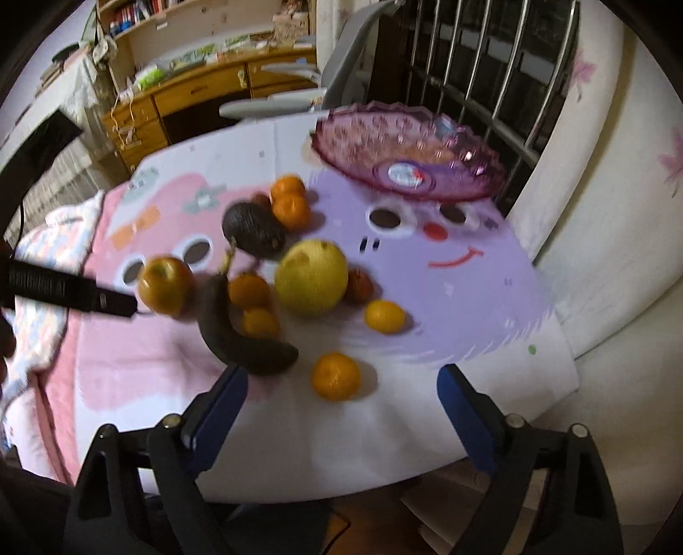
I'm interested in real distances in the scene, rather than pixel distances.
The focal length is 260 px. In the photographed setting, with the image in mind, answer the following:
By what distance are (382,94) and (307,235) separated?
2.976 ft

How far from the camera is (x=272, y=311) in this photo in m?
0.256

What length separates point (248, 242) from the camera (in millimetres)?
255

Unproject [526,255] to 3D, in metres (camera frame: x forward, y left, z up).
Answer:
(0.296, -0.257, 0.054)

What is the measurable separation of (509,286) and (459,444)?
0.192m

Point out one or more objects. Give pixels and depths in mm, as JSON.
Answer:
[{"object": "tangerine", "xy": [335, 375], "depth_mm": 196}, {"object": "banana", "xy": [239, 337], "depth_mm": 216}]

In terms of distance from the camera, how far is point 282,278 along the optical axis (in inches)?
8.49

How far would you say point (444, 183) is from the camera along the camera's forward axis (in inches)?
13.66

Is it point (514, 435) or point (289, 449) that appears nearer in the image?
point (514, 435)

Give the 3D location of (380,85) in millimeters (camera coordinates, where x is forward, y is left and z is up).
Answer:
(772, -151, 814)

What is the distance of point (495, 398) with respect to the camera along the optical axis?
213 mm

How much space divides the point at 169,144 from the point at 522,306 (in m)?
1.579

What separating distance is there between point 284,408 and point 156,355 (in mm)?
159

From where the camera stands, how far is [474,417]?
0.253 feet

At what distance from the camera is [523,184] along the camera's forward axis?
394 mm

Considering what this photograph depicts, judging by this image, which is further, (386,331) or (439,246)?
(439,246)

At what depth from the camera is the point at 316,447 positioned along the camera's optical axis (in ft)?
0.644

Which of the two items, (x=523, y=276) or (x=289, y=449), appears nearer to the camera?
(x=289, y=449)
